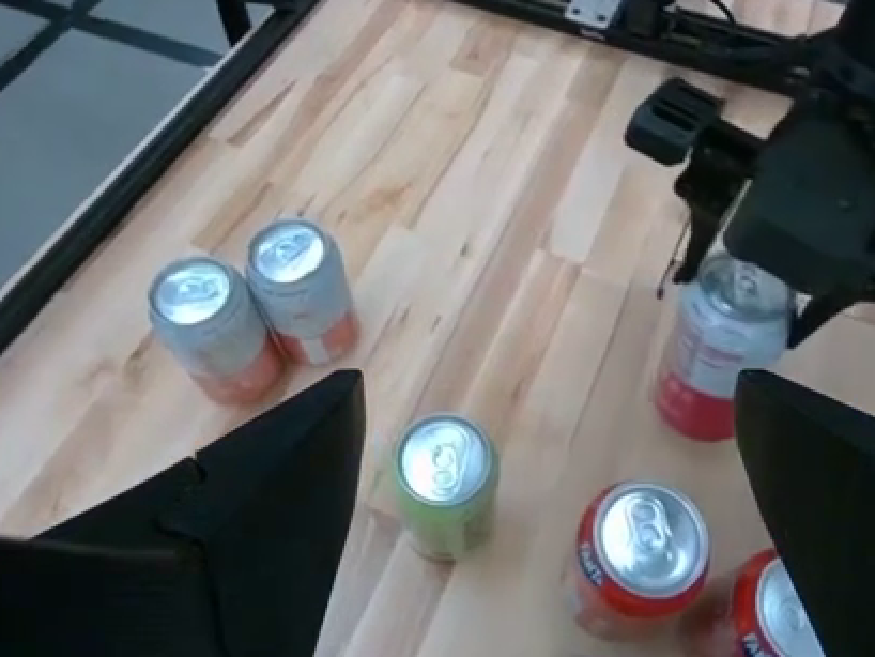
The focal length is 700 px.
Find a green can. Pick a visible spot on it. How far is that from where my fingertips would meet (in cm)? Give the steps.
Where the fingertips would meet: at (552, 405), depth ≈ 11.0 cm
Green can: at (446, 452), depth ≈ 39.2 cm
Ahead = object depth − fingertip depth = 39.2 − 11.0 = 28.2 cm
Right of the fingertips ≈ -3.4 cm
Down from the fingertips ≈ 7.6 cm
Distance = √(ahead² + right² + down²) = √(28.2² + (-3.4)² + 7.6²) = 29.4 cm
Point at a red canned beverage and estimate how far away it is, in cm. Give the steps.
Location: (730, 334)
Edge pixels: (673, 337), (772, 363)
Size in pixels = √((772 − 673)² + (363 − 337)²) = 102 px
True size ≈ 5.5 cm
Distance from the camera = focal length × true size / size in pixels = 700 × 5.5 / 102 = 37.7 cm
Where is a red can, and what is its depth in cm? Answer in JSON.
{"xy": [749, 619], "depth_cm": 32.3}
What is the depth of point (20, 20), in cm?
202.2
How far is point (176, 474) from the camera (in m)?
0.07
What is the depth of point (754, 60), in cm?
74.2
